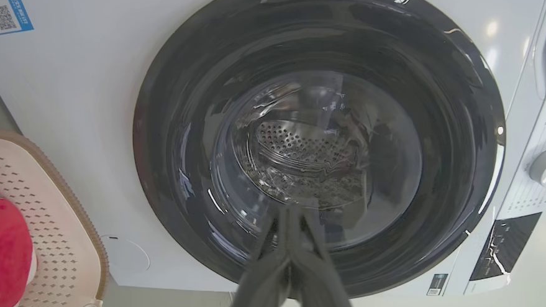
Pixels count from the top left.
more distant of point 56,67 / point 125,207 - Point 125,207
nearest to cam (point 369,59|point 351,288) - Point 369,59
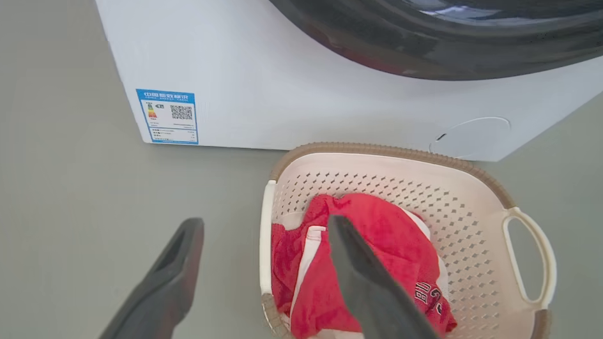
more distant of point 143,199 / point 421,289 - Point 143,199
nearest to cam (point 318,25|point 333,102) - Point 318,25
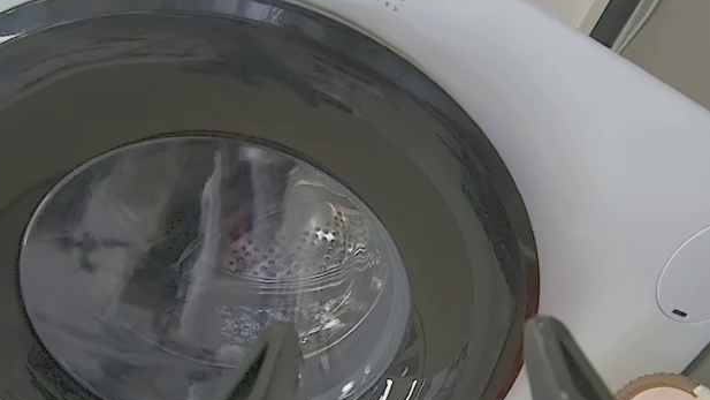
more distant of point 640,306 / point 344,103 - Point 640,306
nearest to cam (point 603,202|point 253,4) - Point 253,4
